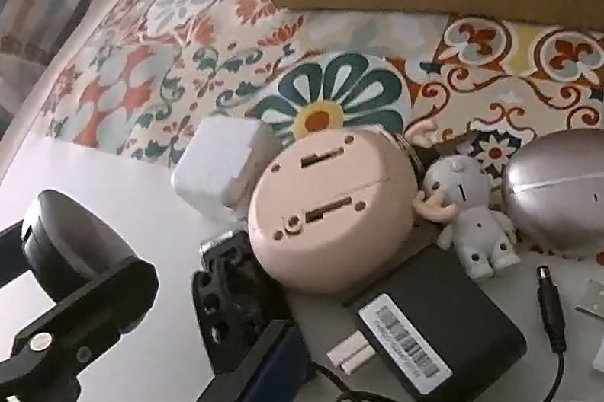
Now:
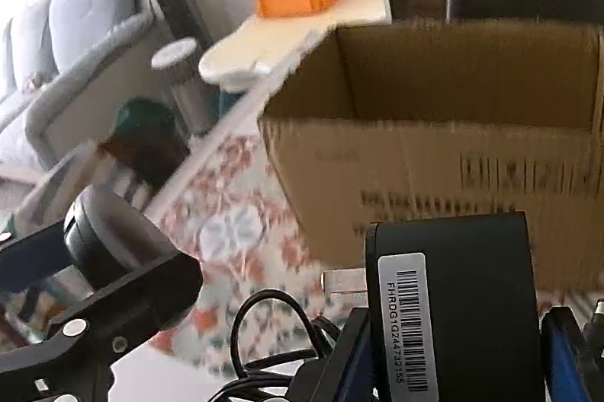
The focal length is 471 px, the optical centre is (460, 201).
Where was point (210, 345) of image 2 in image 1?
[137, 124]
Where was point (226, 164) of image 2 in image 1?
out of view
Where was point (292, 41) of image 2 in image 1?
out of view
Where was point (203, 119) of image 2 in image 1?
out of view
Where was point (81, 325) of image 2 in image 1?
on the gripper
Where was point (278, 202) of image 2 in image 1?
out of view
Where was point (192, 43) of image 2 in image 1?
out of view
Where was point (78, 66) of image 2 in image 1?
out of view
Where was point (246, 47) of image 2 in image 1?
out of view
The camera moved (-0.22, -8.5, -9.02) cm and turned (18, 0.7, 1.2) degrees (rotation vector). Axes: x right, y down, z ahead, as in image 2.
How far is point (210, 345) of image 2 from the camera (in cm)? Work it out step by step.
In image 1: (137, 124)
Lens distortion: too large to triangulate
Depth by eye: about 33.5 cm
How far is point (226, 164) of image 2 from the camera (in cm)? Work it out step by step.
In image 1: out of view, so can't triangulate
Depth by eye: about 50.5 cm
